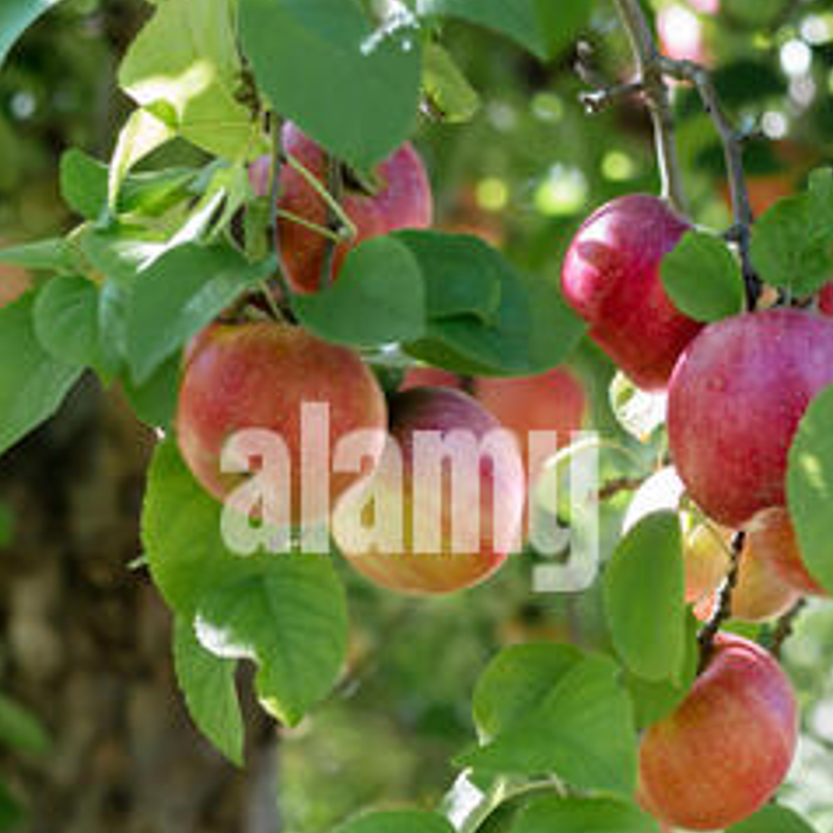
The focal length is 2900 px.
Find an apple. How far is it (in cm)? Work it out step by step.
Position in the image: (754, 404)
Opposite edges: (687, 491), (820, 316)
Size in the image = √((820 − 687)² + (491 − 316)²) = 220 px
True size ≈ 7.3 cm
Distance from the camera = focal length × true size / size in the image = 2900 × 7.3 / 220 = 96.2 cm
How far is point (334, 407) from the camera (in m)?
0.953
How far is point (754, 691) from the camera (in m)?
1.119
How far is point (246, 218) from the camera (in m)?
0.946
